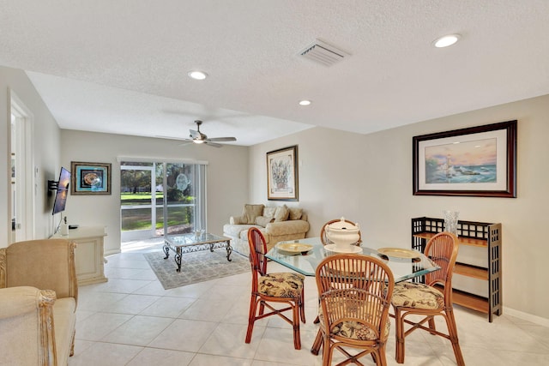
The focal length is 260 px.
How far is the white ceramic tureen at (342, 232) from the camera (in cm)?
214.6
